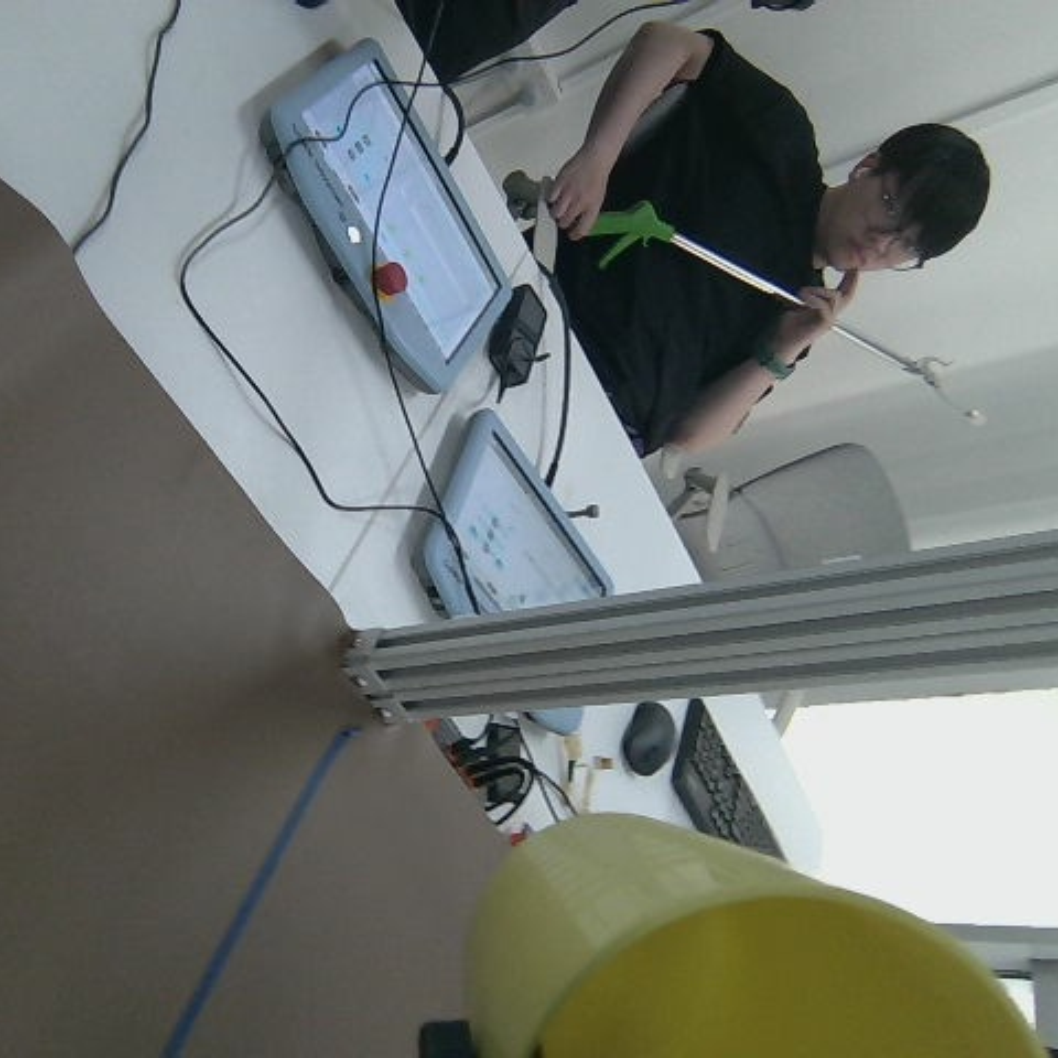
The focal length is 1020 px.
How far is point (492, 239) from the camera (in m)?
1.136
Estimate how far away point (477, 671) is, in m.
0.616
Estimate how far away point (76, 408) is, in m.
0.540
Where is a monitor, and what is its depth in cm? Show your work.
Pixel: (437, 281)
Edges: (309, 76), (468, 361)
Size in pixels = √((468 - 309)² + (361 - 76)²) = 326 px
True size ≈ 29.2 cm
Distance from the camera = focal length × true size / size in pixels = 1020 × 29.2 / 326 = 91.4 cm
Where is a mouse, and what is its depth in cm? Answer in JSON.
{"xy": [649, 743], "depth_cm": 120.2}
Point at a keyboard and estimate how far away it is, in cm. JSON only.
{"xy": [710, 787], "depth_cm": 135.1}
